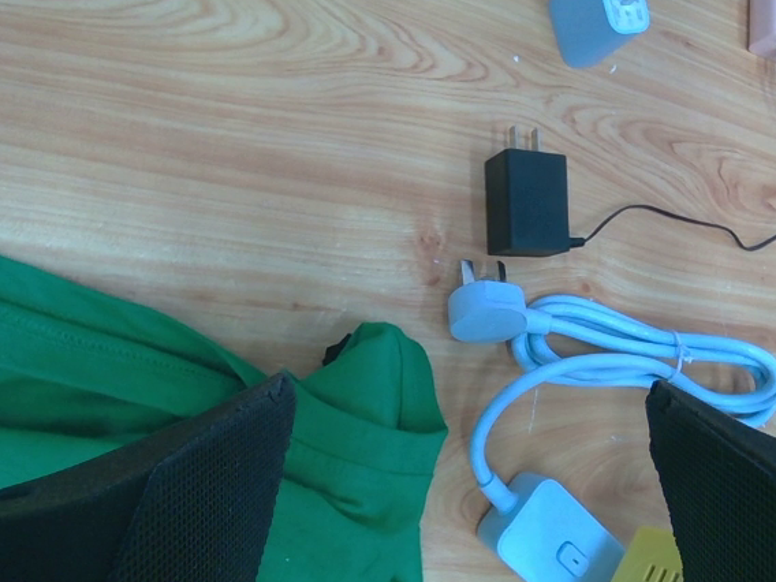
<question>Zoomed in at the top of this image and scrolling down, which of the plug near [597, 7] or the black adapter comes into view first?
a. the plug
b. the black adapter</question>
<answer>a.</answer>
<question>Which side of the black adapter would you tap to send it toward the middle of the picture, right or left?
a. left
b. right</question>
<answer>b.</answer>
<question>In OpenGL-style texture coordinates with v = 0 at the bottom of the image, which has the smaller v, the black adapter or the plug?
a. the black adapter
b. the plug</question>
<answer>a.</answer>
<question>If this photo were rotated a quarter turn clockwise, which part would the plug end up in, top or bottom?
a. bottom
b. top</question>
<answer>a.</answer>
